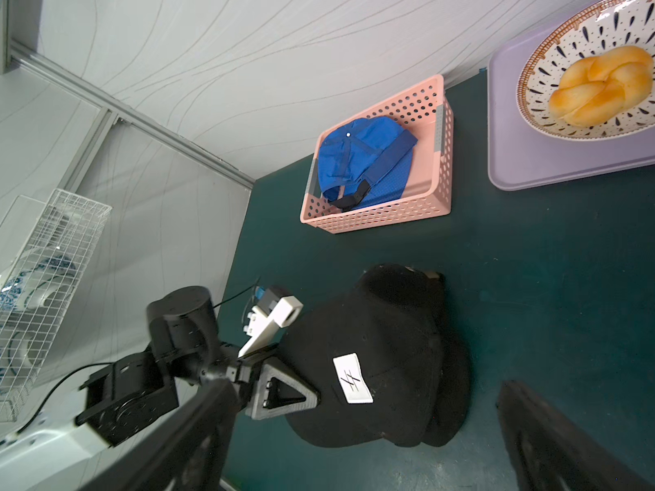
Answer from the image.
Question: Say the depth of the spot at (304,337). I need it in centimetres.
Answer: 33.5 cm.

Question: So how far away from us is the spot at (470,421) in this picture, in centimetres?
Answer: 31.8 cm.

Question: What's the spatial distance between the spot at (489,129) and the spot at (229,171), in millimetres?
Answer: 776 mm.

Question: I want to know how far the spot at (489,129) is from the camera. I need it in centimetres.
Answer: 40.6 cm.

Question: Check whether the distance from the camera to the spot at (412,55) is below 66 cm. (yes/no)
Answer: Yes.

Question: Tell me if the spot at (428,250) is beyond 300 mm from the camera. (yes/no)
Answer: Yes.

